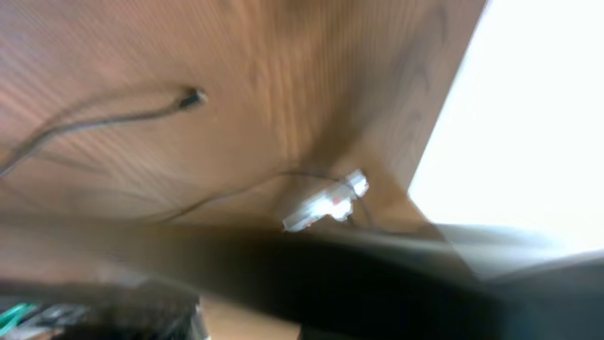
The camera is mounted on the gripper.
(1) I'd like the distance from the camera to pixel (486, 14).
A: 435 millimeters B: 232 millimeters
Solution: A: 435 millimeters
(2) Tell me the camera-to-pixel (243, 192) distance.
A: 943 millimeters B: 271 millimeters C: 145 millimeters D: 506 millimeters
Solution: D: 506 millimeters
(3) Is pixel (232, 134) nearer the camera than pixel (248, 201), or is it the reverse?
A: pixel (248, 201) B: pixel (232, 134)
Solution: B: pixel (232, 134)
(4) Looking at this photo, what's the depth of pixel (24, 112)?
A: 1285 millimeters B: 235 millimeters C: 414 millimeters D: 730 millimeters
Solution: B: 235 millimeters
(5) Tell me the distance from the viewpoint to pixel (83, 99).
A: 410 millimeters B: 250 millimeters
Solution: B: 250 millimeters
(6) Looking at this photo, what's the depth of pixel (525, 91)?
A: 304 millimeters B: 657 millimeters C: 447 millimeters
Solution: C: 447 millimeters
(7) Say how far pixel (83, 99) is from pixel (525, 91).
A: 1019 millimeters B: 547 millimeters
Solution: B: 547 millimeters
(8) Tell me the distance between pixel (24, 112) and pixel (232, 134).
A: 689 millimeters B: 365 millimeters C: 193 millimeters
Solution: C: 193 millimeters
